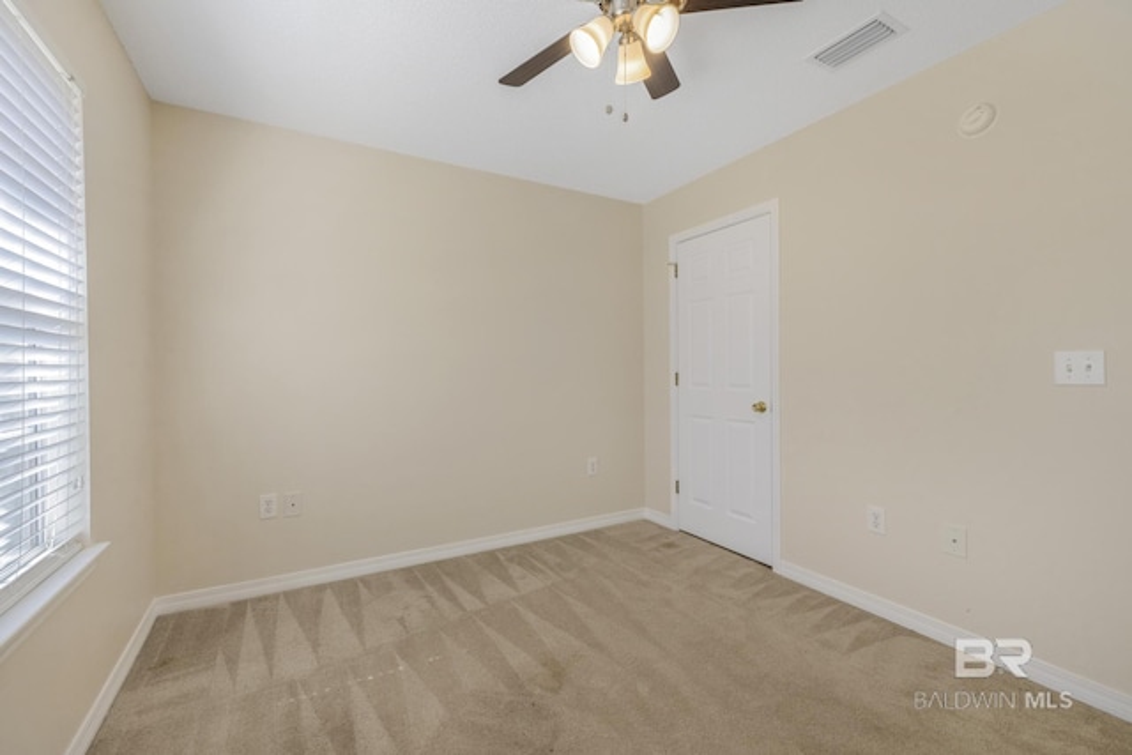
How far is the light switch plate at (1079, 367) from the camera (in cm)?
168.8
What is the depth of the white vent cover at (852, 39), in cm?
190.9
